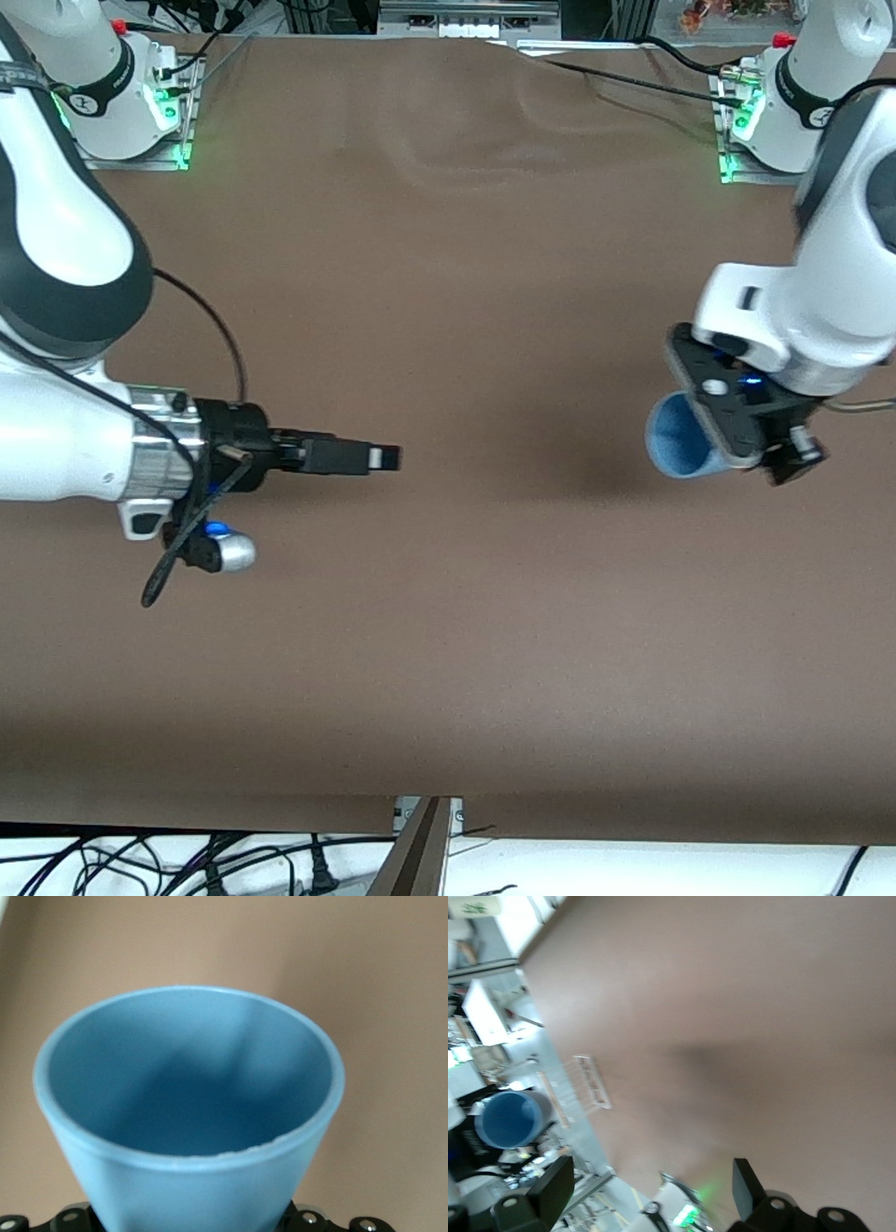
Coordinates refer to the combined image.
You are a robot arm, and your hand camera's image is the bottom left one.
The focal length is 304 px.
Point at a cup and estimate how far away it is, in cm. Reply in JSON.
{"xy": [192, 1134], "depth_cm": 17.9}
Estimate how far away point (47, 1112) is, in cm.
8.4
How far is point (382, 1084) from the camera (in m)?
0.396
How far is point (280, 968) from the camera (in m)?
0.384
